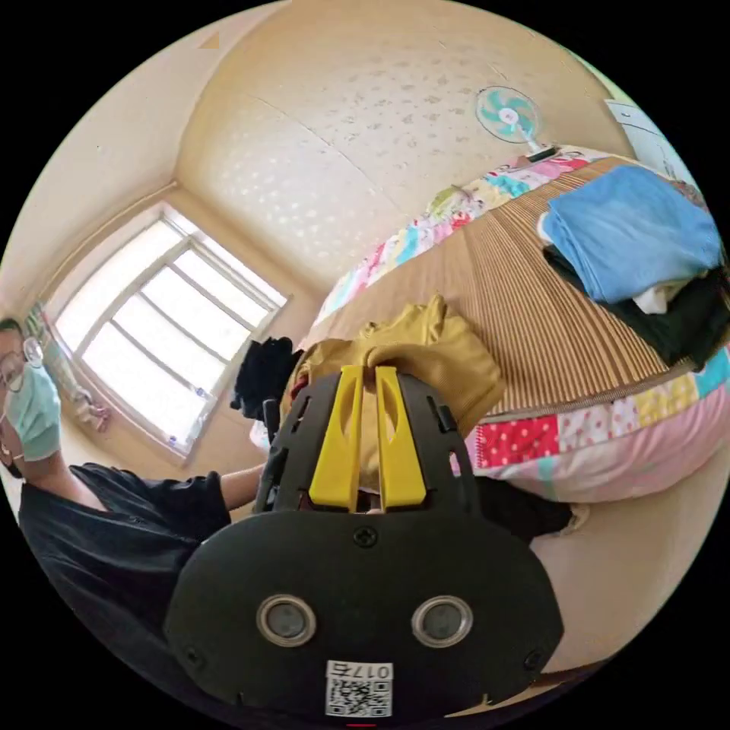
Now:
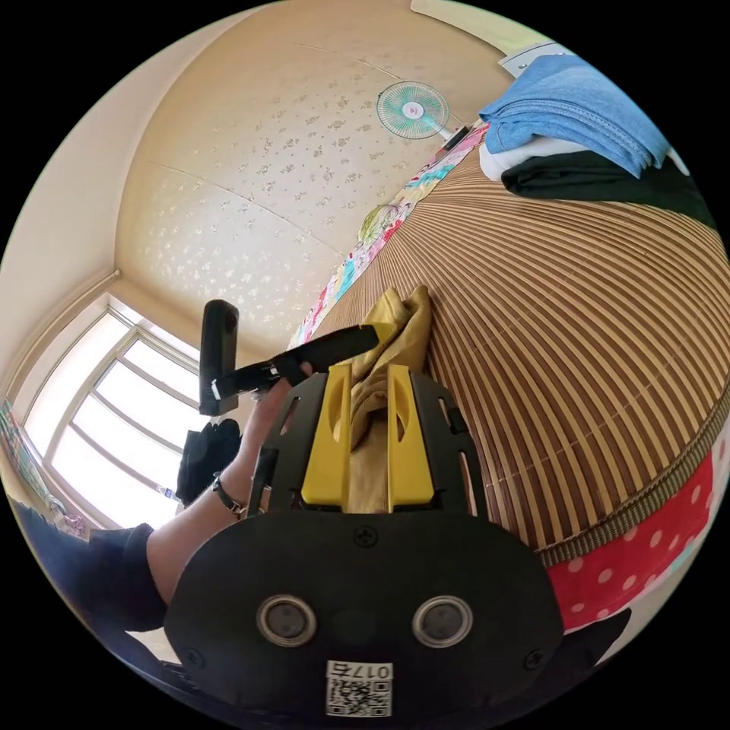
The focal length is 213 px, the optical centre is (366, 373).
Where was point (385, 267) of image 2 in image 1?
[448, 260]
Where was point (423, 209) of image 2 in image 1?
[490, 222]
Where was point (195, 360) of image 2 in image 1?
[245, 278]
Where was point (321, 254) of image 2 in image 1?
[387, 211]
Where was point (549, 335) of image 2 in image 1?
[512, 351]
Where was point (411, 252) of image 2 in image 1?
[471, 262]
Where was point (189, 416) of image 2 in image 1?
[229, 328]
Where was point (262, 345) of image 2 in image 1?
[311, 279]
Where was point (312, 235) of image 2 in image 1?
[383, 192]
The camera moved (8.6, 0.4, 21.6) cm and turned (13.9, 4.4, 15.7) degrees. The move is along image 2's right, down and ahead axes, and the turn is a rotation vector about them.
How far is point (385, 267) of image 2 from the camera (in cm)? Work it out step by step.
Same point in image 1: (448, 260)
Lens distortion: too large to triangulate
Depth by eye ≈ 53.3 cm
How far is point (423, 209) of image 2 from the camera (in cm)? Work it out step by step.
Same point in image 1: (490, 222)
Lens distortion: too large to triangulate
Depth by eye ≈ 49.1 cm
